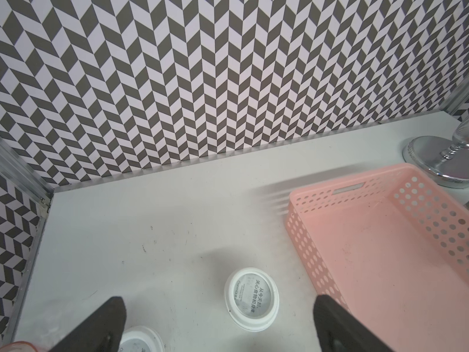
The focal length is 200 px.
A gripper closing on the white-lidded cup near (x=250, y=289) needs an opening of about 67 millimeters.
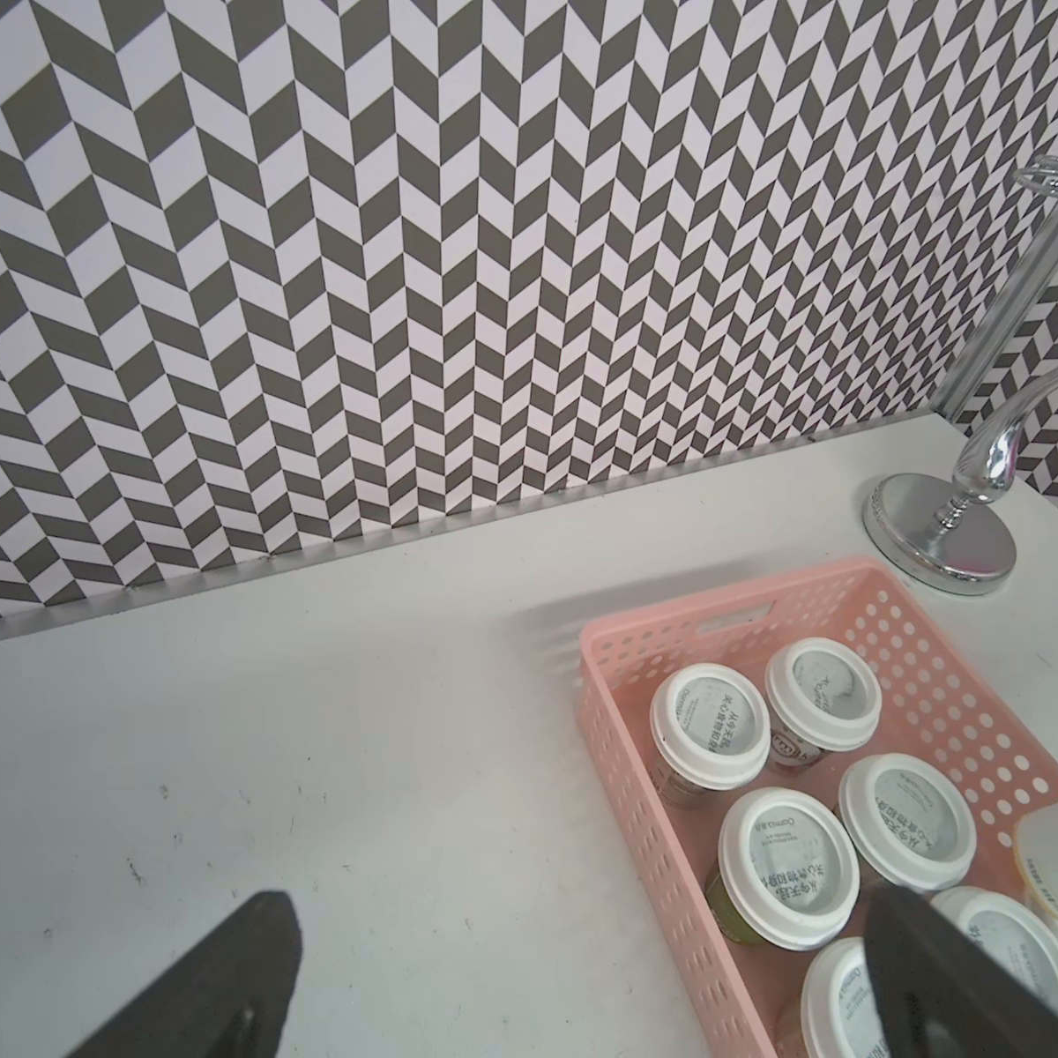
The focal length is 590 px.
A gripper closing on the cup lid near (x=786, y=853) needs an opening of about 71 millimeters.
